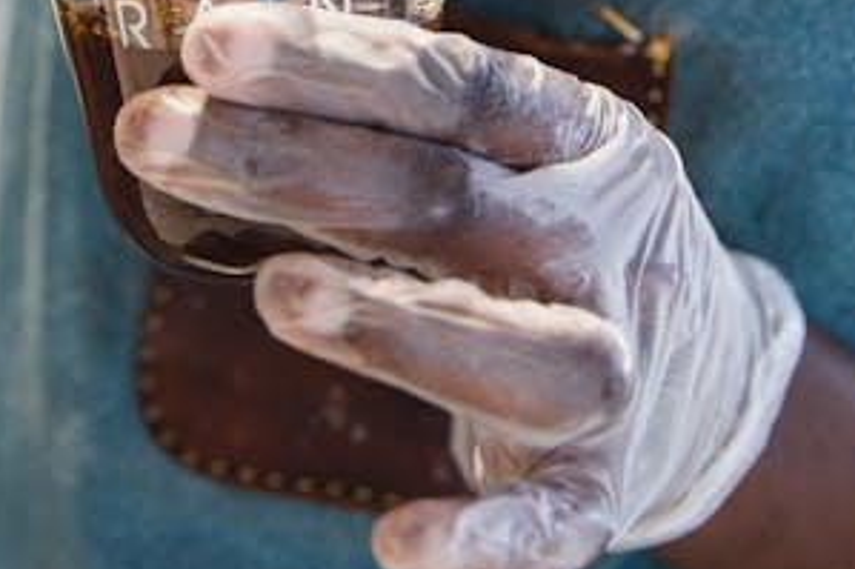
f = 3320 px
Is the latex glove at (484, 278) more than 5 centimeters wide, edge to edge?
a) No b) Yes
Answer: b
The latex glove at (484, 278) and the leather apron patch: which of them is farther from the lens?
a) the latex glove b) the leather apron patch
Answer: b
